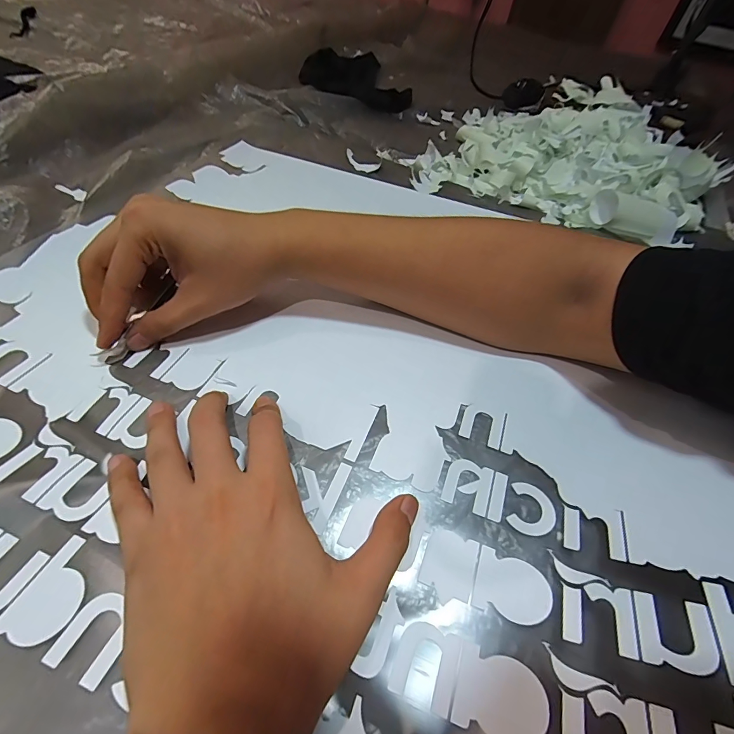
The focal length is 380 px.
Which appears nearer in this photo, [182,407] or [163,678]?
[163,678]

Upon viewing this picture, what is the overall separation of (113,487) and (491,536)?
0.687ft

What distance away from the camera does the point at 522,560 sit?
0.685ft

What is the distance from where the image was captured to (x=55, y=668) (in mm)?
162

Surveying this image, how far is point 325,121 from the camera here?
0.556 meters

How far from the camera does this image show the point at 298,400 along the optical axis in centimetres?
26.2

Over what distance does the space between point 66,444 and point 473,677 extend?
9.84 inches

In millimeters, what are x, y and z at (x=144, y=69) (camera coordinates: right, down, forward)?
(-260, -347, 448)

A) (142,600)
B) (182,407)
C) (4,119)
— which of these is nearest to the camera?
(142,600)

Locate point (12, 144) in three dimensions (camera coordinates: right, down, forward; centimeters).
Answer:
(-32.9, -20.7, 35.7)

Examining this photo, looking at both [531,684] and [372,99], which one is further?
[372,99]

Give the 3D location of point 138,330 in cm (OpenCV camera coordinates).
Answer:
(-15.6, -2.5, 26.3)

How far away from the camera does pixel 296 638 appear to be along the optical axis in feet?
0.493

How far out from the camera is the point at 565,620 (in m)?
0.187

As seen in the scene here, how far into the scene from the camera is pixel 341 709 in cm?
16.6

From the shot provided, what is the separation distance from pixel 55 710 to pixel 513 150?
0.613m

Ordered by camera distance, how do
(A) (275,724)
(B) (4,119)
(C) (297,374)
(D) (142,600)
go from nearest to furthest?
(A) (275,724) < (D) (142,600) < (C) (297,374) < (B) (4,119)

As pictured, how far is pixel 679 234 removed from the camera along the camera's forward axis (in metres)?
0.462

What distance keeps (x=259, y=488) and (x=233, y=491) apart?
0.038 ft

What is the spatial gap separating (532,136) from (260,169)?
34.2 cm

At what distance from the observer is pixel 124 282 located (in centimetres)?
23.9

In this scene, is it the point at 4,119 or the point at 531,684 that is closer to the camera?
the point at 531,684

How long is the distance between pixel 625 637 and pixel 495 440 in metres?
0.115
